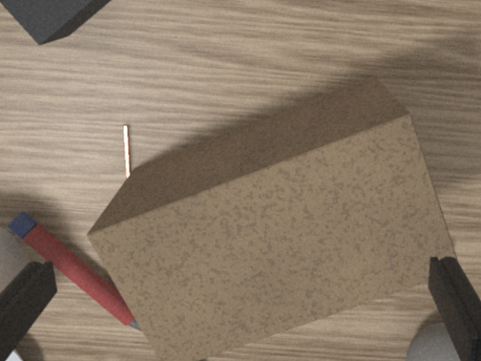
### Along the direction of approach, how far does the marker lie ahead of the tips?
about 7.5 inches

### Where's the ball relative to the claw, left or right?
right

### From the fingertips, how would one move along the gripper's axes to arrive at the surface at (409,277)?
2.9 inches right, 2.9 inches down, 4.5 inches forward

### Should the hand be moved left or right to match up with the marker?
left

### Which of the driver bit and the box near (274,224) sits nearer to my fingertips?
the box

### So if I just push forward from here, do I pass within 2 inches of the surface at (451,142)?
no

